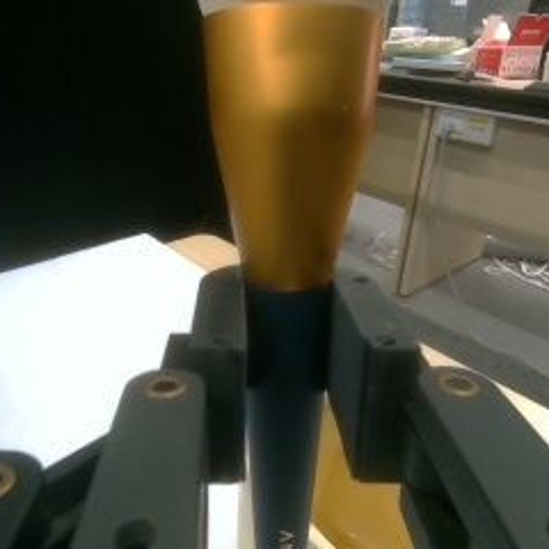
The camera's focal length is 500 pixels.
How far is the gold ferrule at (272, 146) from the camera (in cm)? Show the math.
Real size ≈ 2.3 cm
Edges: (216, 146), (364, 146)
Size in pixels = 364 - 216 = 148 px
Depth = focal length · real size / size in pixels = 500 · 2.3 / 148 = 7.8 cm
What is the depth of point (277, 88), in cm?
7.2
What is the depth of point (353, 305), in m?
0.083
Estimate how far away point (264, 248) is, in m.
0.080
